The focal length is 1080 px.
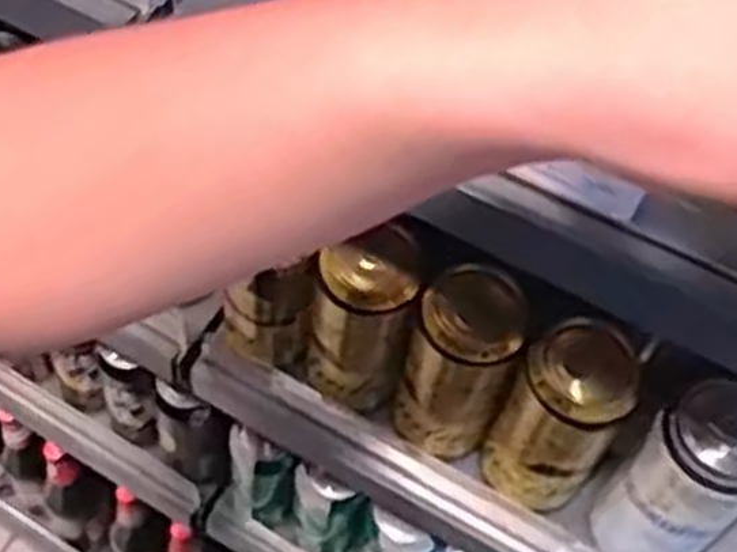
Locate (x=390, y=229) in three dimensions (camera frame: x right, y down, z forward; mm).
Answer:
(12, -29, 653)

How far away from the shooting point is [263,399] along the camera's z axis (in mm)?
774

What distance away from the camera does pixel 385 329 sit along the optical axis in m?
0.667

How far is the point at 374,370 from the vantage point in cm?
71.1

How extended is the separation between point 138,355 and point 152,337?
2.8 centimetres

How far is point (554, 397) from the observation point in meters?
0.620

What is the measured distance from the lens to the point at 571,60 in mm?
211

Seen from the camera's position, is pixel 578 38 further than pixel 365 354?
No

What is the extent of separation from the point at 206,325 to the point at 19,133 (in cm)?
51.8

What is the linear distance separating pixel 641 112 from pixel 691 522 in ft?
1.578

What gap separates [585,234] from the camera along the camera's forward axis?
44.5 centimetres

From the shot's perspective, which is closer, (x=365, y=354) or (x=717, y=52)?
(x=717, y=52)

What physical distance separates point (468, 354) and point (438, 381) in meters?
0.049

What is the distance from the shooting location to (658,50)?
0.202 metres

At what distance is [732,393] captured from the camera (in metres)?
0.634

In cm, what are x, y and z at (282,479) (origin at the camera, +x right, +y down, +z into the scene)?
(-8.4, 19.1, 103.9)

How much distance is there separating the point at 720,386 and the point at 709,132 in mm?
463

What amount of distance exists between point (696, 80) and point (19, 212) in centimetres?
17.3

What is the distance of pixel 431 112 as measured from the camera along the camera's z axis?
22.4cm

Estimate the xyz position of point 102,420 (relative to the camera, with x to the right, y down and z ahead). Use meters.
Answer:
(-0.284, 0.154, 1.141)
